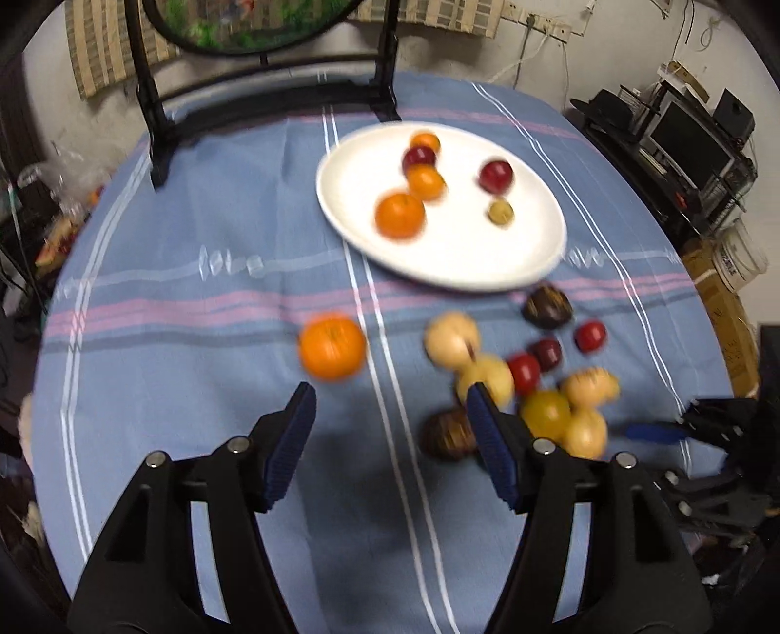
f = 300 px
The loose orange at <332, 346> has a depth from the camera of 181 millimetres.
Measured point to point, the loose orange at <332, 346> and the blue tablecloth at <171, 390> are 135 millimetres apart.
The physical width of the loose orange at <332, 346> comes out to 44 millimetres.
